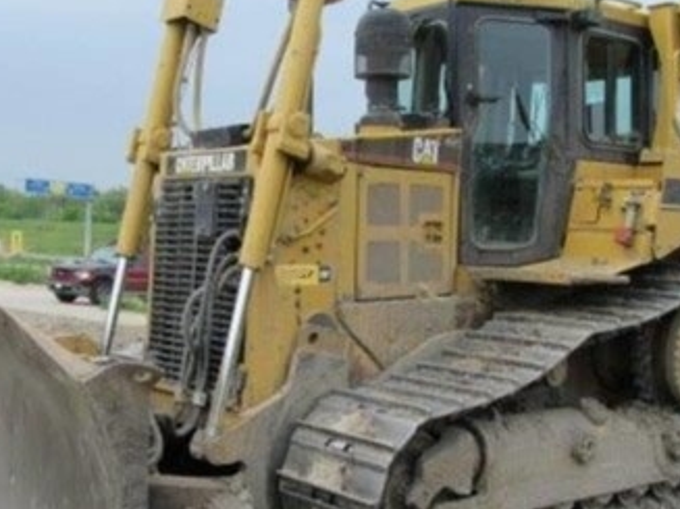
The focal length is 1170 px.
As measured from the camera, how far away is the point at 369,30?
5707 millimetres

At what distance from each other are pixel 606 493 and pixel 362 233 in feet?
6.16

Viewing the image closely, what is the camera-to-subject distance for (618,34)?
675 cm

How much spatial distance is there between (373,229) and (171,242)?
3.33 feet

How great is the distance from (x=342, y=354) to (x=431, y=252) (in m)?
0.83

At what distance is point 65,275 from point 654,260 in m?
17.0

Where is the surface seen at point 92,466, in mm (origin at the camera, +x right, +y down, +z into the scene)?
(-806, 690, 3744)

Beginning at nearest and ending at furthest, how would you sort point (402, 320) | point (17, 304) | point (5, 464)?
point (5, 464) < point (402, 320) < point (17, 304)

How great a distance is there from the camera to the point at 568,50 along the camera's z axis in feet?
21.1

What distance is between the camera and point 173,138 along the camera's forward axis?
20.8 feet

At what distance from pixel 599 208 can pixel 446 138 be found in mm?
1106

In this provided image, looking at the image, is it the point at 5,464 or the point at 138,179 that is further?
the point at 138,179

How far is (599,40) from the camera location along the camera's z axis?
6.64 m

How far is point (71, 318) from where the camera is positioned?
56.9ft

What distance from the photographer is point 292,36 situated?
5.49 m

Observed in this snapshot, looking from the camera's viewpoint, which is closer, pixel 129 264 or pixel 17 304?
pixel 129 264

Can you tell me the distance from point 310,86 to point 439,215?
3.50 ft

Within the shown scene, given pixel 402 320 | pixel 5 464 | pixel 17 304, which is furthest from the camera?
pixel 17 304

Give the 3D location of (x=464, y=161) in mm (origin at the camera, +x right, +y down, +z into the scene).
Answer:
(642, -480, 6169)

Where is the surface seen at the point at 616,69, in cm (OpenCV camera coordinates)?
(156, -104, 682)

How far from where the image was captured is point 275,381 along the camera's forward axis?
5311 mm

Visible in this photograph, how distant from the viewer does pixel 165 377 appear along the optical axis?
223 inches

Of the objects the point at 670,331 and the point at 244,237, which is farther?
the point at 670,331
